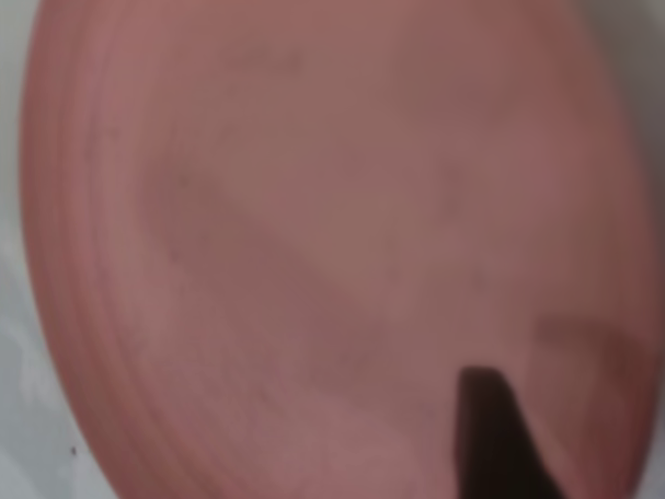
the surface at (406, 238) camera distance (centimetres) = 14
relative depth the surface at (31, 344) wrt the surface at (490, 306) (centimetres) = 16
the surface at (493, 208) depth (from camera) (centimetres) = 13
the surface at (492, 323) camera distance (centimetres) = 13
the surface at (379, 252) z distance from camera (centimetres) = 15
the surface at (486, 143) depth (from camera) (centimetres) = 13
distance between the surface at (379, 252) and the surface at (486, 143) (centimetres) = 3
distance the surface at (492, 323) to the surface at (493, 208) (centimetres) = 2
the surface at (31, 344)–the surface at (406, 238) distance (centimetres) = 22
